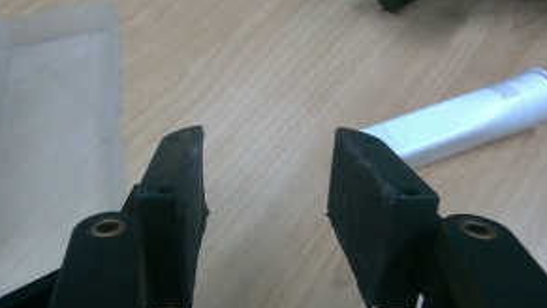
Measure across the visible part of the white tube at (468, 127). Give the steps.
True size ≈ 2.2 cm
Edge pixels: (458, 97), (475, 145)
Size in pixels = sqrt((475 - 458)^2 + (145 - 97)^2) = 51 px
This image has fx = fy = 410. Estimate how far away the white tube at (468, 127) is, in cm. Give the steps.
Depth = focal length * true size / size in pixels = 410 * 2.2 / 51 = 17.7 cm
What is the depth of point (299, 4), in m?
0.256
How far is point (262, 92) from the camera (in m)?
0.217
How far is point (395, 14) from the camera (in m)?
0.244
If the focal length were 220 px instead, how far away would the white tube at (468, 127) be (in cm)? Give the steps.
Depth = focal length * true size / size in pixels = 220 * 2.2 / 51 = 9.5 cm
